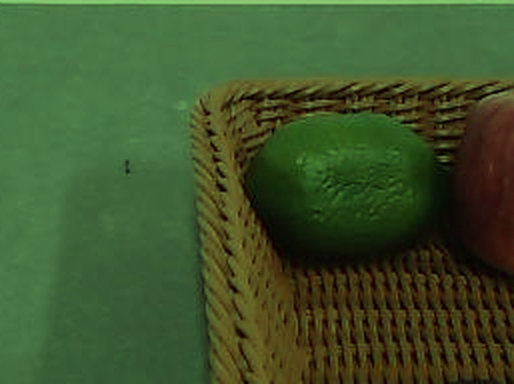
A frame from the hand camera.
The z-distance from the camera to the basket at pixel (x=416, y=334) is 0.337 m.
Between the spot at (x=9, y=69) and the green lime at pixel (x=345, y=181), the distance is 0.325 m.
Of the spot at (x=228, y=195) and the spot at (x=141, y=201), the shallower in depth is the spot at (x=228, y=195).
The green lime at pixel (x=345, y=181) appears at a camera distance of 0.349 m.
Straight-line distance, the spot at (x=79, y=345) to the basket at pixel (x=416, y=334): 0.127 m.
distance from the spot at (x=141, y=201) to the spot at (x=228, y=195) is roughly 0.136 m
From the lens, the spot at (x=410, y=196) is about 0.358 m away.
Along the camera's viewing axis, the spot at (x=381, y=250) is 0.365 m out.
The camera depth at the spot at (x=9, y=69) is 0.596 m.
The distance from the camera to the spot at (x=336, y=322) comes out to 0.341 m.
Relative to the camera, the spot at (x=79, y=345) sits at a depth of 0.339 m.
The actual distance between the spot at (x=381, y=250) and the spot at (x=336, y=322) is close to 0.040 m.
